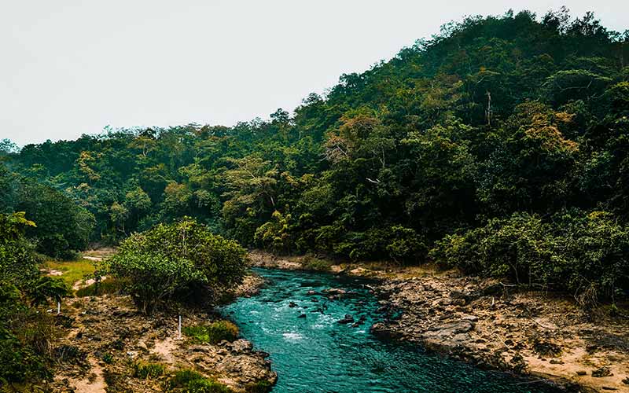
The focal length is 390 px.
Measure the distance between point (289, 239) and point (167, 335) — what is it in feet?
99.5

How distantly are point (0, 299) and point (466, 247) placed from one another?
1165 inches

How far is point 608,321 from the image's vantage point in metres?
19.4

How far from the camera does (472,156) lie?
38688 mm

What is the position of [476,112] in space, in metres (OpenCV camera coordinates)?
(21.79, -11.40, 52.62)

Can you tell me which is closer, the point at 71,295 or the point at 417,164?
the point at 71,295

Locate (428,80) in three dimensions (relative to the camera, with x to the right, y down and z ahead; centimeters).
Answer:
(2144, -2188, 7362)

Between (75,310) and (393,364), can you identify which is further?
(75,310)

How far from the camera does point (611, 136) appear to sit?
26516mm

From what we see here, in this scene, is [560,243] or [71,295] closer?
[71,295]

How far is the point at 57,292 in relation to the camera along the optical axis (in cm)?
1528

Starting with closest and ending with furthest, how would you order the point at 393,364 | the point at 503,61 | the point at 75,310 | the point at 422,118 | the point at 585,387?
1. the point at 585,387
2. the point at 393,364
3. the point at 75,310
4. the point at 422,118
5. the point at 503,61

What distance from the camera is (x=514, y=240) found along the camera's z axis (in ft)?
87.0

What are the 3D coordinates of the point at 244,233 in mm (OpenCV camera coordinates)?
(-10309, 5533, 57812)

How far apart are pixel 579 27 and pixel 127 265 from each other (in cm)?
8326

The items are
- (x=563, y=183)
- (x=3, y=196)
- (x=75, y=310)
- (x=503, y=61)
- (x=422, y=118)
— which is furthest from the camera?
(x=503, y=61)

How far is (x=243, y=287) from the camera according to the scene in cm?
3331

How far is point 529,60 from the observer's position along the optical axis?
6072 centimetres

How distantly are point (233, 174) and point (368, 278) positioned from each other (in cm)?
3377

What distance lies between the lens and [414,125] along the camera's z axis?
175 feet

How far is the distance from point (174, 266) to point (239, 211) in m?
41.2

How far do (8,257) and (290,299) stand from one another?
766 inches

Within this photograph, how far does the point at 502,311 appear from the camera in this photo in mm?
23016
